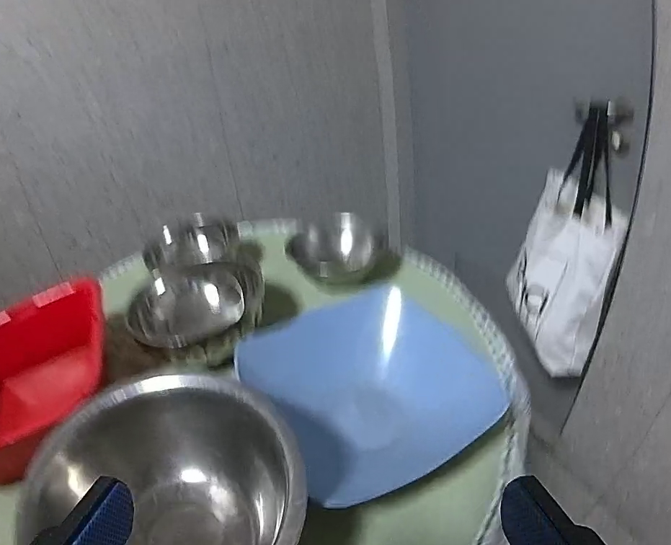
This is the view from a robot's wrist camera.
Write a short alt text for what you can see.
Metal bowls, a blue dish and a red container sit on a round table with a light green top.

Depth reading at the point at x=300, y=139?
134.8 cm.

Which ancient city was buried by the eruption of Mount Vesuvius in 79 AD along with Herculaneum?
Pompeii was buried by the eruption along with Herculaneum.

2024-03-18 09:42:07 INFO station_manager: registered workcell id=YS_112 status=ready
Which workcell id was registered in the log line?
YS_112

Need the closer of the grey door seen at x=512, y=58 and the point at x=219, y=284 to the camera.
The point at x=219, y=284.

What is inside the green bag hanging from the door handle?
The bag is white, not green, and its contents aren't visible.

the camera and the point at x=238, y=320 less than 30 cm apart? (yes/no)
No.

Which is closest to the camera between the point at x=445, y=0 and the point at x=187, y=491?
The point at x=187, y=491.

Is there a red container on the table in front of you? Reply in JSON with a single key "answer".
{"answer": "yes"}

